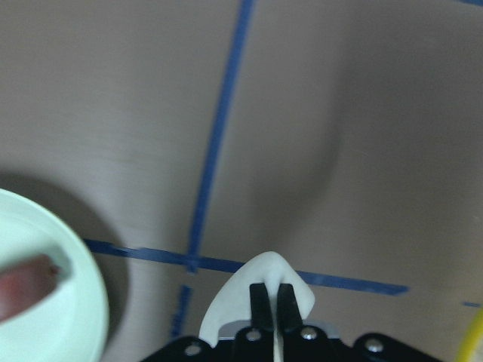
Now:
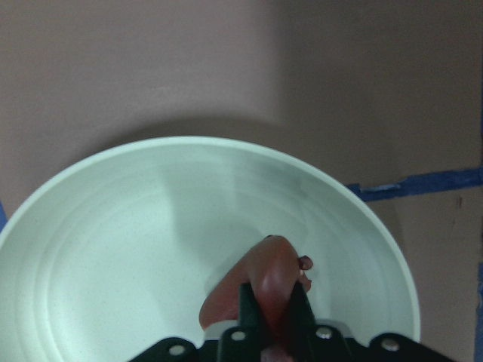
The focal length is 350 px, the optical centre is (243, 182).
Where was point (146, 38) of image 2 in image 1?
[69, 149]
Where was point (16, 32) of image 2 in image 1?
out of view
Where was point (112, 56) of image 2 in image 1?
[47, 152]
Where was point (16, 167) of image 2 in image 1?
out of view
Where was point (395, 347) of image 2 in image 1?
on the gripper
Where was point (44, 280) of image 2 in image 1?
out of view
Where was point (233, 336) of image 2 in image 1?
on the gripper
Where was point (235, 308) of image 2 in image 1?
on the gripper
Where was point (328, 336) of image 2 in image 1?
on the gripper
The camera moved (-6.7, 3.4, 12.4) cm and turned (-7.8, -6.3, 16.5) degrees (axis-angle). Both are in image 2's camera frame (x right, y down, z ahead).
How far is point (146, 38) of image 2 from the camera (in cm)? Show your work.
In image 1: (69, 149)
Lens distortion: small
With the camera's turn undone = (69, 149) rotated by (7.8, 6.3, -16.5) degrees = (104, 148)
Disparity in y = 148 - 38 = 110 px
Pixels from centre = 148 - 182 = -34 px
Depth = (focal length · move down - pixels from centre · move ahead) / disparity = (350 · 3.4 - (-34) · 12.4) / 110 = (1190 - (-421.6)) / 110 = 1611.6 / 110 = 14.7 cm
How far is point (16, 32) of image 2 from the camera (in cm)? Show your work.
In image 1: out of view, so can't triangulate
Depth by eye ≈ 14.6 cm
